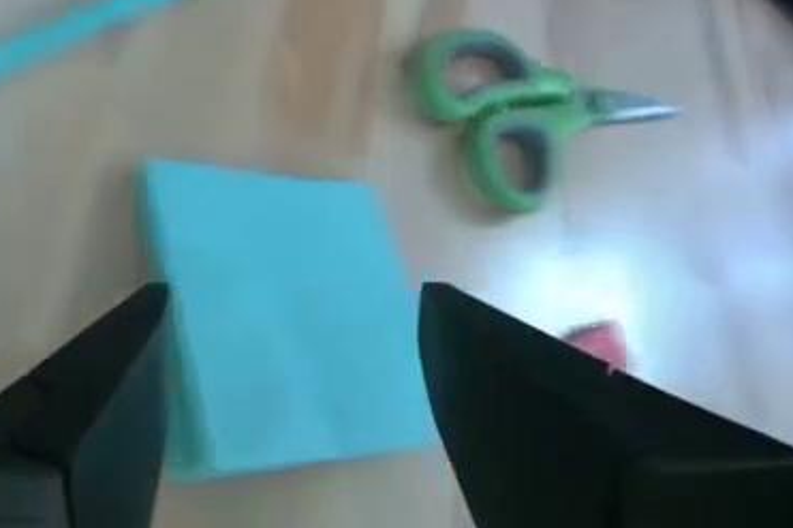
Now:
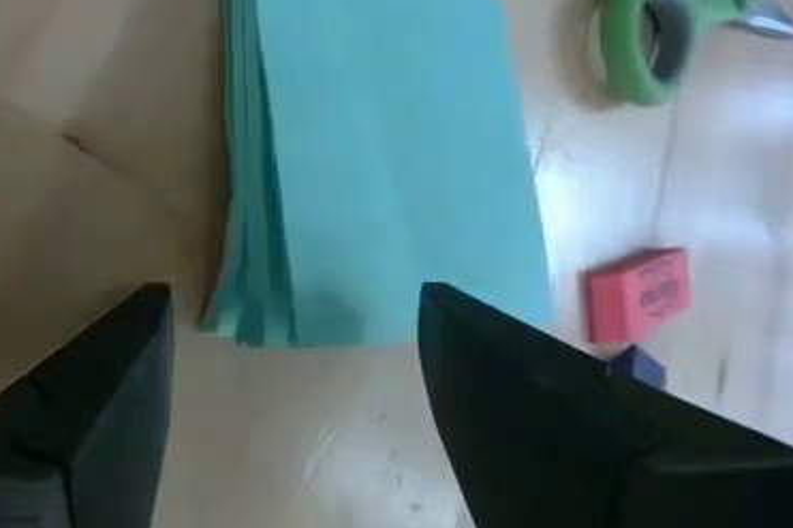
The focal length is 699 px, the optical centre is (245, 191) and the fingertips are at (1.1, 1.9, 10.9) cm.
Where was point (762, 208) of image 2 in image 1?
[690, 263]
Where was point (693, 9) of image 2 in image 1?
[548, 128]
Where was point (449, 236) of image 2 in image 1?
[348, 373]
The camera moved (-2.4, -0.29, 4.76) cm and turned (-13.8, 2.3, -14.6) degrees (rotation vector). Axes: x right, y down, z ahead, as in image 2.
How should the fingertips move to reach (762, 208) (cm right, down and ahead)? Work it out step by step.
In image 1: (690, 263)
Lens distortion: small
Corrected for the turn = (690, 263) rotated by (13.8, -2.3, 14.6) degrees = (636, 199)
Shift in x = 636 − 762 = -126 px
Pixels from centre = 636 − 245 = 391 px
Depth = (focal length × move right − pixels from centre × move ahead) ÷ shift = (699 × (-2.4) − 391 × 4.76) ÷ (-126) = (-1677.6 − 1861.16) ÷ (-126) = -3538.76 ÷ (-126) = 28.1 cm
Right of the camera ≈ 21.0 cm
Down from the camera ≈ 0.7 cm
Offset = (right, down, depth) − fingertips = (21.0, 0.7, 28.1) − (1.1, 1.9, 10.9) = (19.9, -1.2, 17.2) cm
Between the fingers? no
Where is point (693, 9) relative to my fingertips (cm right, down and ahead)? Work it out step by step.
In image 1: (548, 128)
Lens distortion: small
Corrected for the turn = (548, 128) rotated by (13.8, -2.3, 14.6) degrees = (554, 34)
Shift in x = 554 − 693 = -139 px
Pixels from centre = 554 − 245 = 309 px
Depth = (focal length × move right − pixels from centre × move ahead) ÷ shift = (699 × (-2.4) − 309 × 4.76) ÷ (-139) = (-1677.6 − 1470.84) ÷ (-139) = -3148.44 ÷ (-139) = 22.7 cm
Right of the camera ≈ 14.7 cm
Down from the camera ≈ -6.0 cm
Offset = (right, down, depth) − fingertips = (14.7, -6.0, 22.7) − (1.1, 1.9, 10.9) = (13.6, -7.9, 11.8) cm
Between the fingers? no
